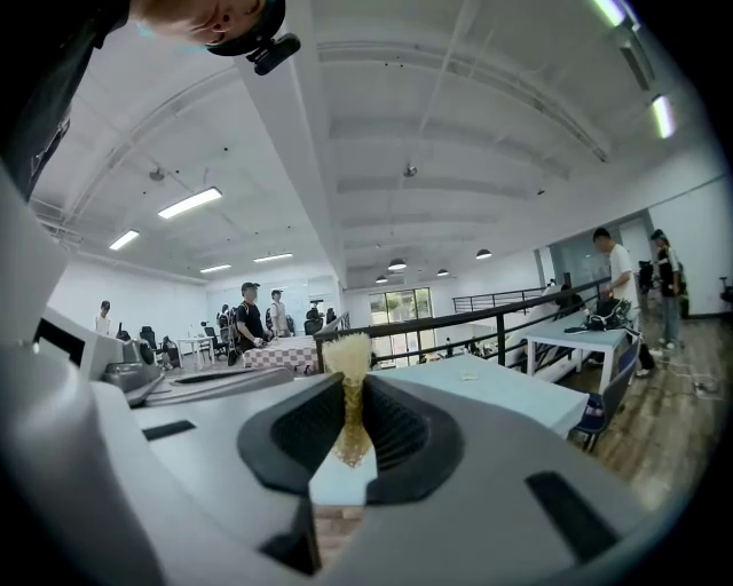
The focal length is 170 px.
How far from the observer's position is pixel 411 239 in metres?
5.969

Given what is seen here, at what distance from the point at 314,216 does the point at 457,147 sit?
285.3 centimetres

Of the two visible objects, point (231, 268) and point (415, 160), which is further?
point (231, 268)

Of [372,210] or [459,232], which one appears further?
[459,232]

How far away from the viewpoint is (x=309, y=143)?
0.871 metres

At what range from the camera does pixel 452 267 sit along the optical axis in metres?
6.443

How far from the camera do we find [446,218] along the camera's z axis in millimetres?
4704

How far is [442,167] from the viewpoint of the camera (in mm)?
2823

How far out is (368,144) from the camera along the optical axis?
2284mm

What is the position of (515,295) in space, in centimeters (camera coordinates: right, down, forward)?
(525.3, 12.1, 456.4)

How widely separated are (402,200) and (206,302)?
6603 millimetres

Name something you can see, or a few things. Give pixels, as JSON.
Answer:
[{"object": "sponge", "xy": [347, 389]}]

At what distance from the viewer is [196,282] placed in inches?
172.08

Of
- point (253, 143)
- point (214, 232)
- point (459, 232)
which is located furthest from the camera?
point (459, 232)

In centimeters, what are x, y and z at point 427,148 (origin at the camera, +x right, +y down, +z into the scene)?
(121.2, -248.7, 235.5)

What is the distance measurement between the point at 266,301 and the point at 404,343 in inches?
230.37

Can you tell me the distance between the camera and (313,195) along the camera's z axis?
1405 mm

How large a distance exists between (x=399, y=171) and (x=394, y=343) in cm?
654.9
